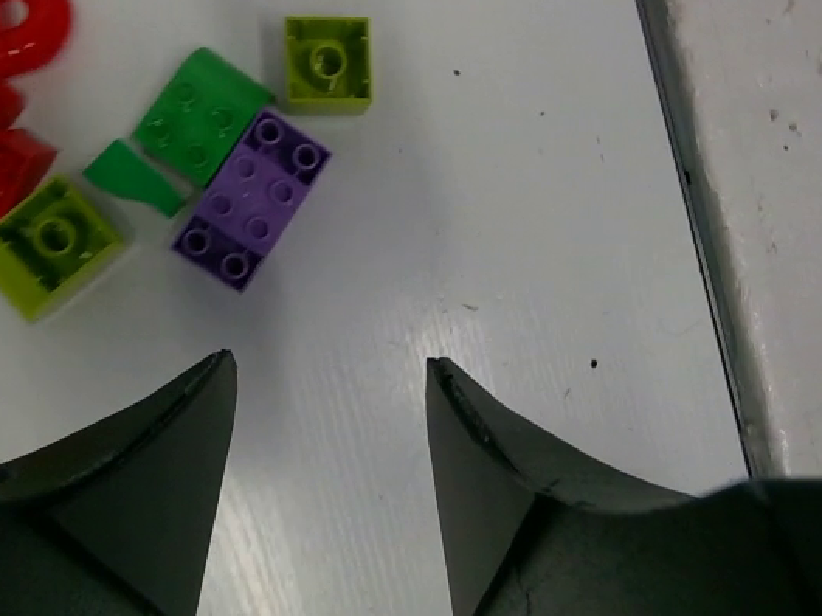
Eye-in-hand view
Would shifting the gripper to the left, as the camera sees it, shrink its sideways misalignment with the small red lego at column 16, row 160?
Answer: yes
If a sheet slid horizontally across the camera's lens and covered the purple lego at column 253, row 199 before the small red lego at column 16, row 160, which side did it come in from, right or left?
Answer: right
